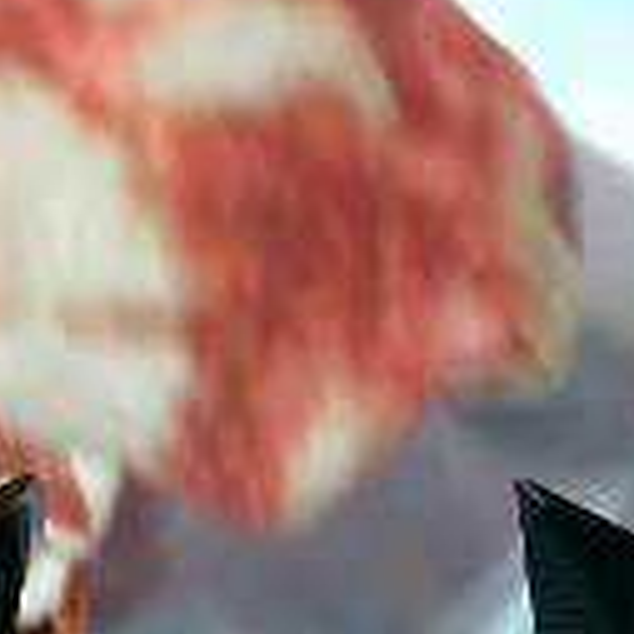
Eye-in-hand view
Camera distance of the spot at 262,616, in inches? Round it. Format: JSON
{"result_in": 8}
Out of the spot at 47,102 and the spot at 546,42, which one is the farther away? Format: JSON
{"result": "spot at 47,102"}
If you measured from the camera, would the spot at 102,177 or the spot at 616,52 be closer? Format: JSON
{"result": "spot at 616,52"}
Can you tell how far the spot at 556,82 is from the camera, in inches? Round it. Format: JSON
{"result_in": 6}
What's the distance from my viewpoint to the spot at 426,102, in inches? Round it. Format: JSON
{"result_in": 7}
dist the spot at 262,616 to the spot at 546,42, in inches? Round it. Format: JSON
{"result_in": 4}
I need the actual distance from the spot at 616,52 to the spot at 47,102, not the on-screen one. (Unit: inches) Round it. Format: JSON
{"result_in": 4}
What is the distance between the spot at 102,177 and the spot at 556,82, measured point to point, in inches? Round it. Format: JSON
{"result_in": 3}
